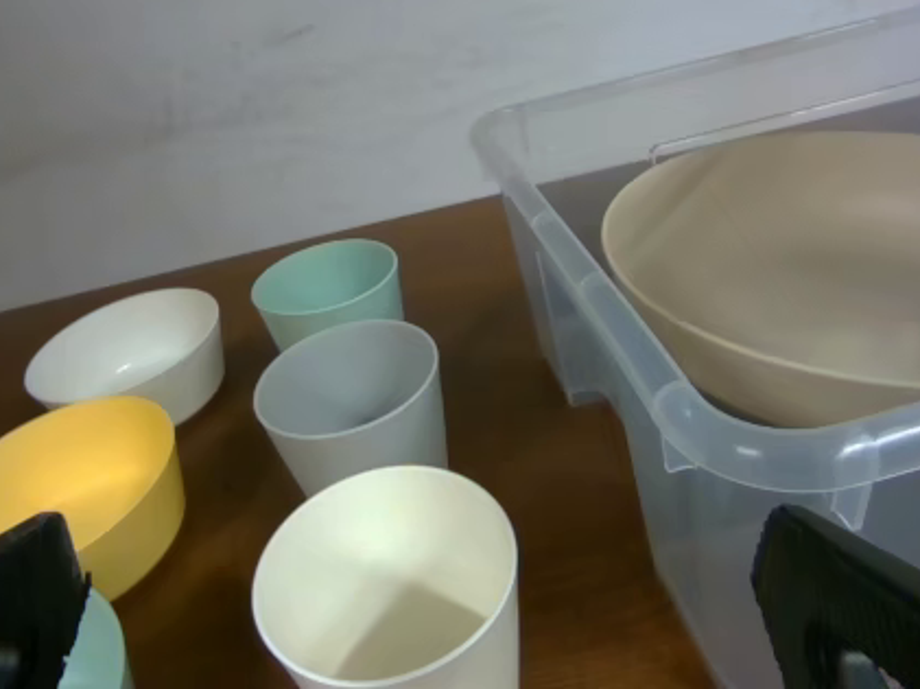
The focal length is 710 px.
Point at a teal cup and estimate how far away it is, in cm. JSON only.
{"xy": [328, 285], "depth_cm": 39.9}
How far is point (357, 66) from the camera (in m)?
0.568
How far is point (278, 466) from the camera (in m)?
0.375
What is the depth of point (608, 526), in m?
0.300
